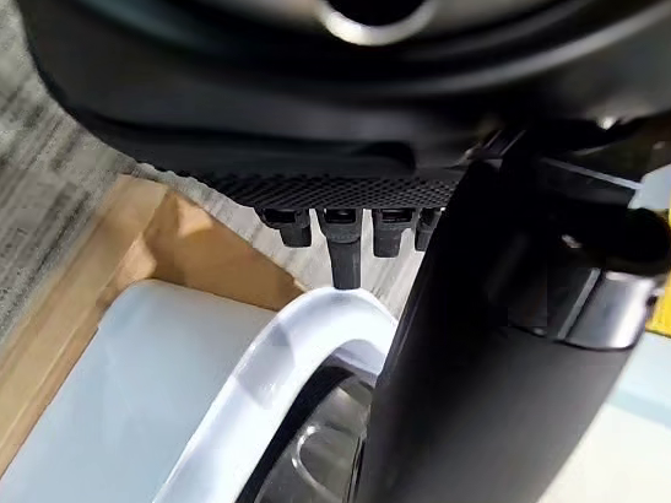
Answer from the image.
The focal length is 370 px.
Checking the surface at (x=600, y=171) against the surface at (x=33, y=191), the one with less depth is the surface at (x=600, y=171).
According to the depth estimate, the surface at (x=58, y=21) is 4.5 cm from the camera.
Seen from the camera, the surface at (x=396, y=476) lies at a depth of 6.2 cm.
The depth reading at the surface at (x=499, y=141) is 5.1 cm.
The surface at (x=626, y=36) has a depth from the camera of 3.7 cm.
